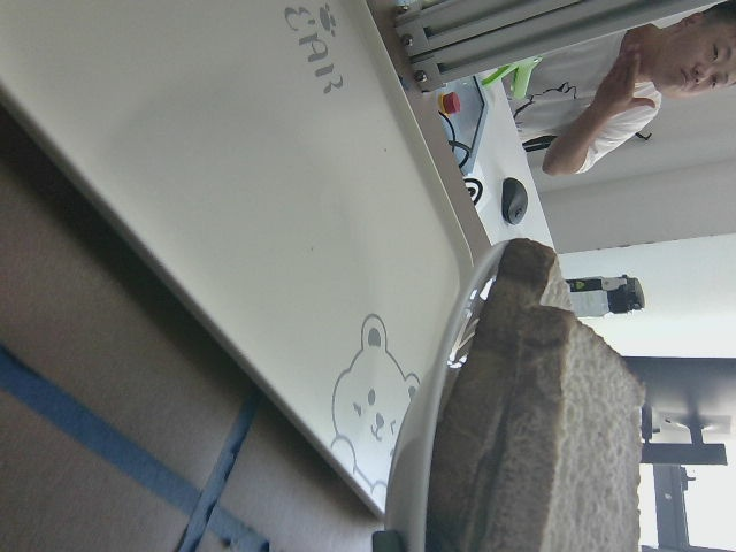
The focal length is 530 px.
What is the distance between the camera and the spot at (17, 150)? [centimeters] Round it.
~17 cm
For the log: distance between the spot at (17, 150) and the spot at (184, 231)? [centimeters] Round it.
~7 cm
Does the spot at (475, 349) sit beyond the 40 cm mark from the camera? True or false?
false
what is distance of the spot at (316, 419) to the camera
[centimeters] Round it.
~29 cm
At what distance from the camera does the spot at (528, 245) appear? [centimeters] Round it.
~18 cm
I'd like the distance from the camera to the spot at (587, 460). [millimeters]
~146 mm
